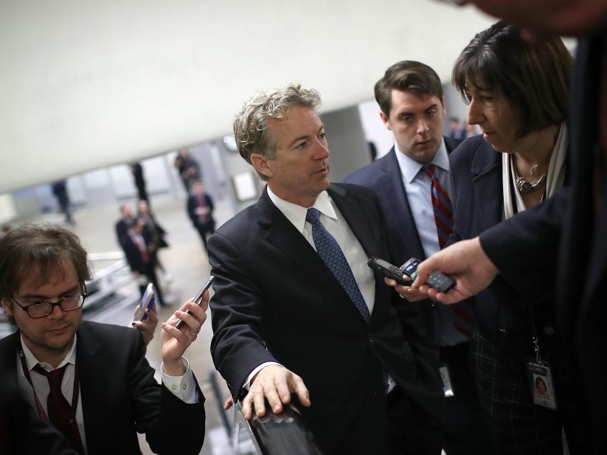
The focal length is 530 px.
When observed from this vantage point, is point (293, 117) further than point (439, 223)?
No

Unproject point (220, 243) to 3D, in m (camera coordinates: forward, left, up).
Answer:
(2.00, 0.31, -0.06)

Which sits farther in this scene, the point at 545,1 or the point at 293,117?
the point at 293,117

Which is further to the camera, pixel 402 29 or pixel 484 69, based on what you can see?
pixel 402 29

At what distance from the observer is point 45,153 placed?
2.74 metres

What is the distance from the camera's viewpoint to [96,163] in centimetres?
281

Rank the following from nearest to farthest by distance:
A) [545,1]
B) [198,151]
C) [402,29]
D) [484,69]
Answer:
[545,1]
[484,69]
[402,29]
[198,151]

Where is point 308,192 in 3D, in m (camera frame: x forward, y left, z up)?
(2.09, -0.02, 0.14)

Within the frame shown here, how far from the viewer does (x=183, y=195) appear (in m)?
22.0

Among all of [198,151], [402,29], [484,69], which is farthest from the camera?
[198,151]

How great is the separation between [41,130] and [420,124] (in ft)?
6.38

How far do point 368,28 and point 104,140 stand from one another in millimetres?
1614

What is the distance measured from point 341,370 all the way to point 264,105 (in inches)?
42.9

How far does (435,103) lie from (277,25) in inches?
38.4

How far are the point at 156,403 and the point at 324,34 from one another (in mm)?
2147

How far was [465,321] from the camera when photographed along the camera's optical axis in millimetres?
2454

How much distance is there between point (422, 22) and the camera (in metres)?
3.14

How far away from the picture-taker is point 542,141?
1616mm

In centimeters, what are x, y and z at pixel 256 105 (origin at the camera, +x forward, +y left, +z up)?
(217, 19, 50)

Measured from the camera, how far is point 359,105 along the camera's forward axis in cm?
343

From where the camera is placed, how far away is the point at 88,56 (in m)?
2.70

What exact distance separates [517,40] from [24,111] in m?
2.34

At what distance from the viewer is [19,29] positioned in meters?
2.60
